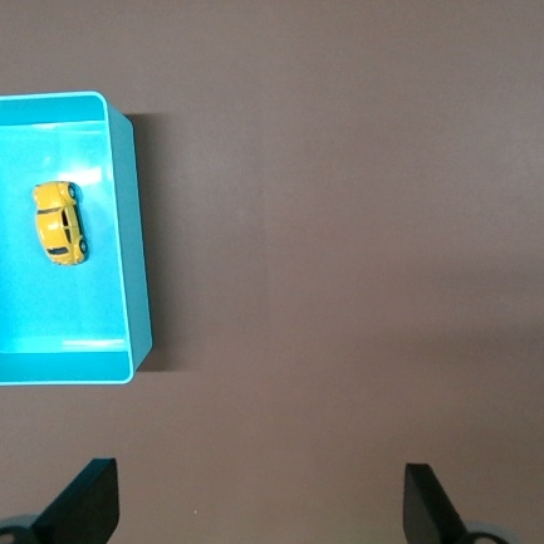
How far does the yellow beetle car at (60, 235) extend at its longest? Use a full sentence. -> The longest measurement of the yellow beetle car at (60, 235) is around 101 mm.
